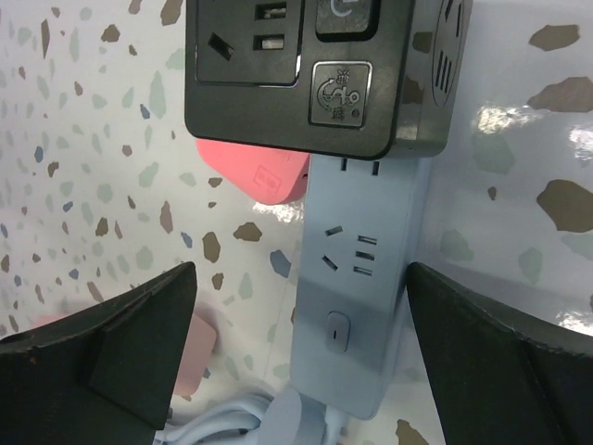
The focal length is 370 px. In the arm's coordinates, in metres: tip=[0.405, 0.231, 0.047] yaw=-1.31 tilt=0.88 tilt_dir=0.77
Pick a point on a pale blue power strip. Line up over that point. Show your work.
Pale blue power strip: pixel (357, 278)
Spot straight below the gripper: (301, 271)
Offset right in the picture ~ 0.024 m
Offset up in the picture ~ 0.001 m
Picture right, in the arm's axes = (cos(yaw), sin(yaw)) = (cos(-1.31), sin(-1.31)) = (0.258, -0.966)
Picture up, in the arm's axes = (-sin(yaw), cos(yaw)) = (0.966, 0.258)
Move = offset right * picture right + offset up * picture up = 0.024 * (0.258, -0.966) + 0.001 * (0.966, 0.258) = (0.007, -0.023) m
Goal = tip + move = (0.405, 0.231) + (0.007, -0.023) = (0.412, 0.208) m
Length of the move = sqrt(0.007**2 + (-0.023)**2) = 0.024 m
Lined up already (within 0.02 m)? 0.024 >= 0.02, so no
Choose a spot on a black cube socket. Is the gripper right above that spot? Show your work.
Black cube socket: pixel (307, 64)
Spot straight below the gripper: (301, 271)
Offset right in the picture ~ 0.034 m
Offset up in the picture ~ 0.062 m
Picture right, in the arm's axes = (cos(yaw), sin(yaw)) = (cos(-1.31), sin(-1.31)) = (0.258, -0.966)
Picture up, in the arm's axes = (-sin(yaw), cos(yaw)) = (0.966, 0.258)
Move = offset right * picture right + offset up * picture up = 0.034 * (0.258, -0.966) + 0.062 * (0.966, 0.258) = (0.069, -0.017) m
Goal = tip + move = (0.405, 0.231) + (0.069, -0.017) = (0.474, 0.214) m
Length of the move = sqrt(0.069**2 + (-0.017)**2) = 0.071 m
Lined up (within 0.02 m)? 0.071 >= 0.02, so no
